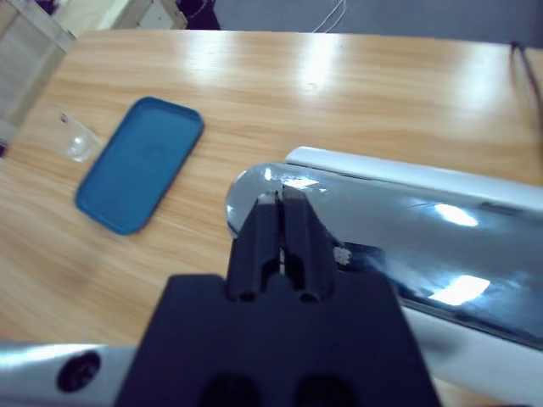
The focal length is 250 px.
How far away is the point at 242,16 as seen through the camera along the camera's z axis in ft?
4.619

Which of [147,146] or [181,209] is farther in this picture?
[147,146]

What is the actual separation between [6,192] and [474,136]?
78.6 centimetres

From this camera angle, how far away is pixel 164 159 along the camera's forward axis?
40.3cm

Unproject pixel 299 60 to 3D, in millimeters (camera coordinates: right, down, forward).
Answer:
(32, -242, 394)

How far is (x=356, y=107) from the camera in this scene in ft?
1.156

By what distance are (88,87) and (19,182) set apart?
22.6 cm

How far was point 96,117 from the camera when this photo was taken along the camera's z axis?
463mm

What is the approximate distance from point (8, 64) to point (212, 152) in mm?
828

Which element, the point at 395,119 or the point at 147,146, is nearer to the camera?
the point at 395,119

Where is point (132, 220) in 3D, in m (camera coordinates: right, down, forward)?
(-0.224, 0.007, 0.387)

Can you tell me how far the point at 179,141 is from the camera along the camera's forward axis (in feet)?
1.331

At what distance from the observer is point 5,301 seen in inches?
15.82

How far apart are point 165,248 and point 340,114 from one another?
314 mm

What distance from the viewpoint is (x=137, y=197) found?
39.6 cm

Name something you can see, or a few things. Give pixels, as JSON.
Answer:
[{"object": "silver lever", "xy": [407, 246]}]

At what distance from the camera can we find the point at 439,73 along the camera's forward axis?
0.336 meters
